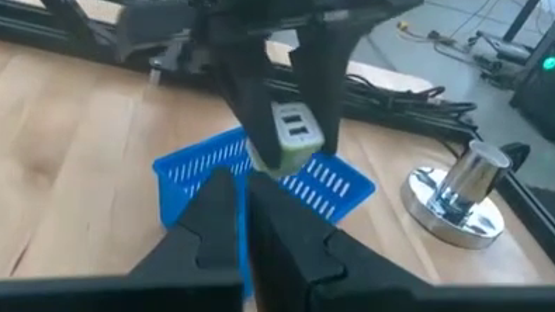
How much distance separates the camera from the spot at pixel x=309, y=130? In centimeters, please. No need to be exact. The depth is 28 cm.
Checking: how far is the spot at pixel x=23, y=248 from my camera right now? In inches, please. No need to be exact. Roughly 11 in from the viewpoint.
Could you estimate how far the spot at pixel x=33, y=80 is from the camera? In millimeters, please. Around 436 mm.
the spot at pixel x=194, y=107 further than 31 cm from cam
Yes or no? yes
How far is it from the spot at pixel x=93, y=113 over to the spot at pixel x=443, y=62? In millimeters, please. I get 3864 mm.
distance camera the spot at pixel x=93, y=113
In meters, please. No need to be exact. The camera is 0.43 m from the spot at pixel x=93, y=113.
